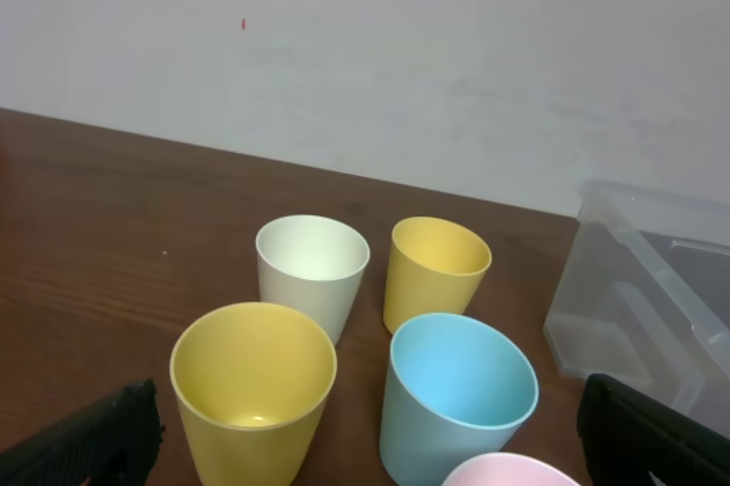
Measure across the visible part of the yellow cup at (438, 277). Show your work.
Actual span ≈ 6.5 cm
Edge pixels: (388, 272), (479, 282)
Span in pixels = √((479 − 388)² + (282 − 272)²) = 92 px
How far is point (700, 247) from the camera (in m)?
0.36
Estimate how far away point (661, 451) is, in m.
0.06
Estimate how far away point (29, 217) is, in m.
0.41
